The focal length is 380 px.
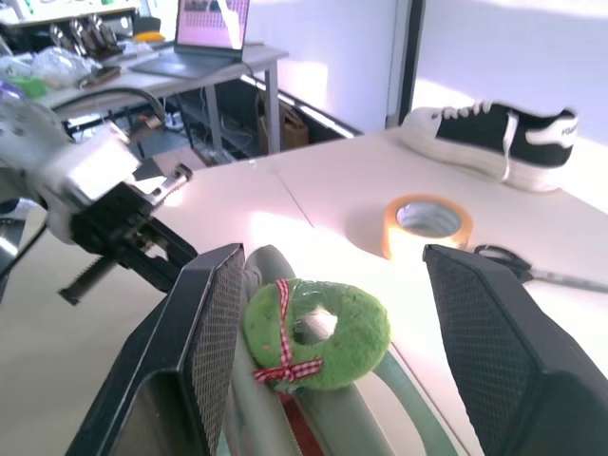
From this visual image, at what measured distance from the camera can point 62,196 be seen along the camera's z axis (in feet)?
0.691

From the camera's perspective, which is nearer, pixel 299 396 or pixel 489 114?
pixel 299 396

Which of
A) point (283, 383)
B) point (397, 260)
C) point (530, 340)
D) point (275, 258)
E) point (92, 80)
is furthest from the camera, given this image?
point (92, 80)

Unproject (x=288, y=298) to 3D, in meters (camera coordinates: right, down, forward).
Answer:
(-0.006, 0.038, 0.203)

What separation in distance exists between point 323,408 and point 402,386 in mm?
49

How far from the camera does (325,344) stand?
7.06 inches

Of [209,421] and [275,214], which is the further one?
[275,214]

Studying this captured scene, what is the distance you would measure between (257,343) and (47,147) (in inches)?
6.88

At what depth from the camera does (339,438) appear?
16.2cm

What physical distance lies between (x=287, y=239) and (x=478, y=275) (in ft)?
1.353

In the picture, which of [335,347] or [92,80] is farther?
[92,80]

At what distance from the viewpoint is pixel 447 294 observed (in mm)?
88

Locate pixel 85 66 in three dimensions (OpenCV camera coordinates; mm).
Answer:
(-643, -488, 1116)

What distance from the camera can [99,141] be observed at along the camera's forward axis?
0.220 metres

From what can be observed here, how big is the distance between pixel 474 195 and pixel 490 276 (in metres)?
0.505

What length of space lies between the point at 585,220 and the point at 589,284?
118 millimetres

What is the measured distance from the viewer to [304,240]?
1.578 feet

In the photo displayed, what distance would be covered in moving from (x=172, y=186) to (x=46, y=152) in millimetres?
77

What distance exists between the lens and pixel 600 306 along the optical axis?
37.1 centimetres

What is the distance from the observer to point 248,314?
19.9cm

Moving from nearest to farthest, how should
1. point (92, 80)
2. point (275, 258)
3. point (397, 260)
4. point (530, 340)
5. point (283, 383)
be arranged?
1. point (530, 340)
2. point (283, 383)
3. point (275, 258)
4. point (397, 260)
5. point (92, 80)

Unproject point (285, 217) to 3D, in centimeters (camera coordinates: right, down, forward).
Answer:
(-1.9, -1.5, 52.4)

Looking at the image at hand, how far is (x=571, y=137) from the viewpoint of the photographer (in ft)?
1.736
